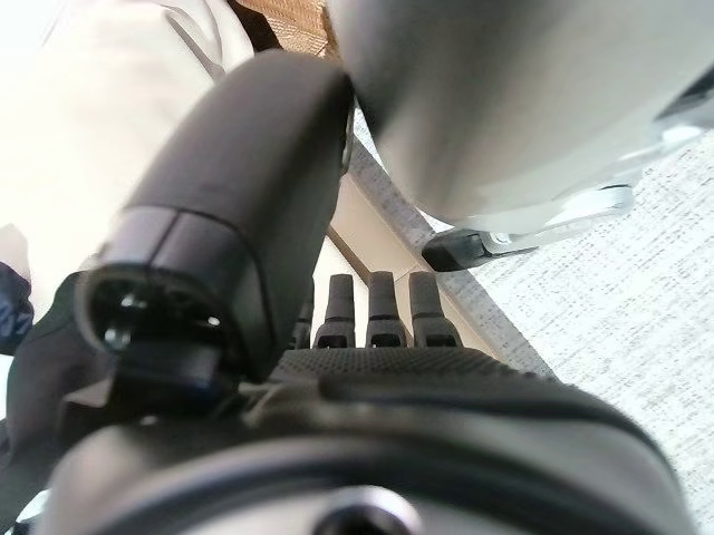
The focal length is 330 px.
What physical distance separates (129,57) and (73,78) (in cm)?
7.7

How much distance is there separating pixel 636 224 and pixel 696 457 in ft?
1.357

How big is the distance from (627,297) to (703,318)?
0.371ft

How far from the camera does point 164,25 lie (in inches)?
20.30

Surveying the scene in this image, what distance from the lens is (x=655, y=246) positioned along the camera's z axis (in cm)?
56.3

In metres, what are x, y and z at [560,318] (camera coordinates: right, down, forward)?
(0.420, 0.096, 0.616)

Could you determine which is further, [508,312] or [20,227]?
[508,312]

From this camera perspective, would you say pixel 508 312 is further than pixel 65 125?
Yes

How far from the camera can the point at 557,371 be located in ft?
2.044

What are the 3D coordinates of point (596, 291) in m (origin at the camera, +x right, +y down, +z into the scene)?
(0.470, 0.046, 0.595)

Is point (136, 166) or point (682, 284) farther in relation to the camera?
point (682, 284)

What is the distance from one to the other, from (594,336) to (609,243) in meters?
0.165

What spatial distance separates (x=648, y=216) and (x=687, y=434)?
1.243 ft

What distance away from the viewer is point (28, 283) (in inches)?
14.34

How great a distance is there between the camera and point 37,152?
399 millimetres

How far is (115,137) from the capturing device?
0.403 meters

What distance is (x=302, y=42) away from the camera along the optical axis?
68.5 centimetres

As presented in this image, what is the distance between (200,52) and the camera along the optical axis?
537 mm

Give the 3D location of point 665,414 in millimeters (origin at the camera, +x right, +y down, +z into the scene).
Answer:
(580, 257, 572)

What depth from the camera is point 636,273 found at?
0.574 metres

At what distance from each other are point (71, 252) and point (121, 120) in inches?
6.81
